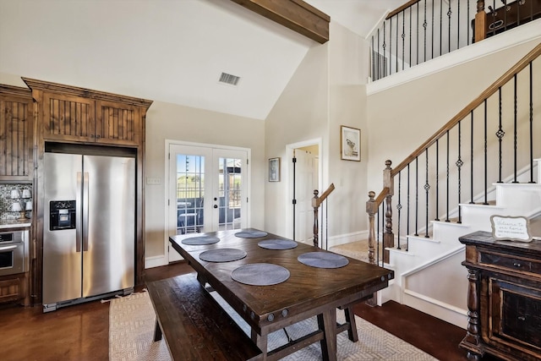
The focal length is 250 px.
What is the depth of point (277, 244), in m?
2.27
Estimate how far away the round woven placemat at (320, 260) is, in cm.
181.9
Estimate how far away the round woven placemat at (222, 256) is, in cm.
190.4
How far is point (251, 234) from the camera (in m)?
2.64
